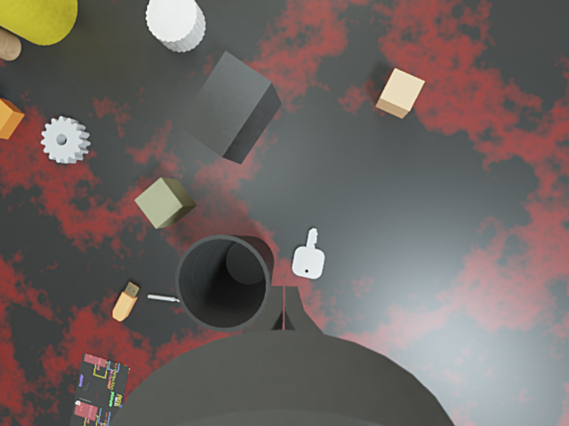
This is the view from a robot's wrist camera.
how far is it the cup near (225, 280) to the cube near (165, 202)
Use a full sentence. A straight line from the cup near (225, 280) to the cube near (165, 202) would be 89 millimetres long.
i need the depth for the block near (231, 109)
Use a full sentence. The block near (231, 109) lies at roughly 254 millimetres from the camera.
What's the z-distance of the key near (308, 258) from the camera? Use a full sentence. Seen from the camera, the key near (308, 258) lies at a depth of 307 millimetres.
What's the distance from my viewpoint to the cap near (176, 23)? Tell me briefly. The cap near (176, 23) is at a depth of 294 millimetres.
